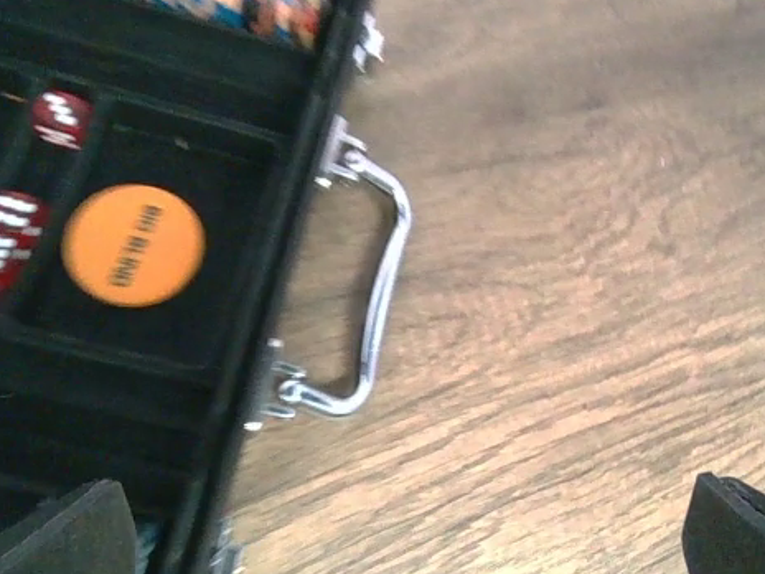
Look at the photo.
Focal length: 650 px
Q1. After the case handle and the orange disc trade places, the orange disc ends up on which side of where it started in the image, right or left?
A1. right

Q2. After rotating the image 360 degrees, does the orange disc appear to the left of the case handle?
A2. yes

